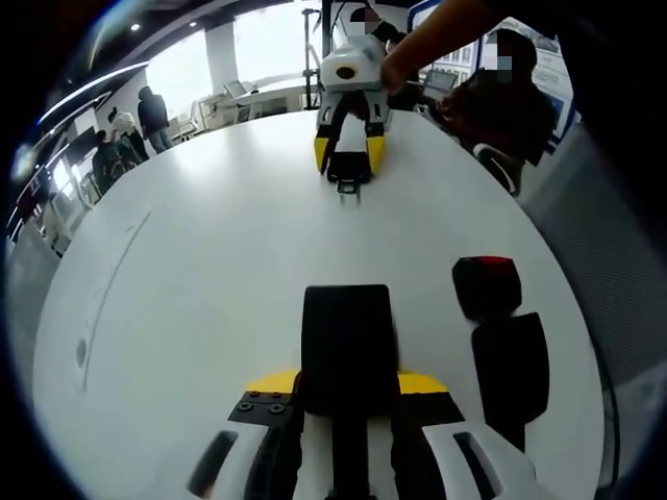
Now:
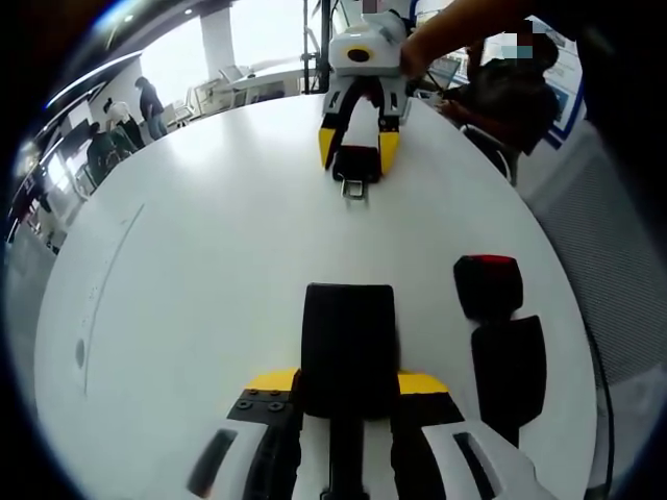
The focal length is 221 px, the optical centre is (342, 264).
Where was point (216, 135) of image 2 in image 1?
[218, 149]
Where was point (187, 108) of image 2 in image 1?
[191, 123]
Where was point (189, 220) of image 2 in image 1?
[191, 225]
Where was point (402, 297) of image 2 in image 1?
[397, 296]
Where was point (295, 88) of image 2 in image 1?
[297, 104]
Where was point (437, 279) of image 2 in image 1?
[430, 278]
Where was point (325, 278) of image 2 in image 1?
[323, 280]
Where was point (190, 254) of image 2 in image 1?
[191, 257]
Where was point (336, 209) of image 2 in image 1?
[330, 211]
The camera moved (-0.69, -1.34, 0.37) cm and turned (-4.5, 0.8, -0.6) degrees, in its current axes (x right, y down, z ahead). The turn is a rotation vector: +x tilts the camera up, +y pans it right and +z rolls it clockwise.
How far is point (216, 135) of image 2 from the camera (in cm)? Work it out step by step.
Same point in image 1: (218, 149)
Lens distortion: too large to triangulate
Depth ≈ 33.3 cm
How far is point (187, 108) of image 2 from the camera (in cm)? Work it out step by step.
Same point in image 1: (191, 123)
Lens distortion: too large to triangulate
Depth ≈ 233.2 cm
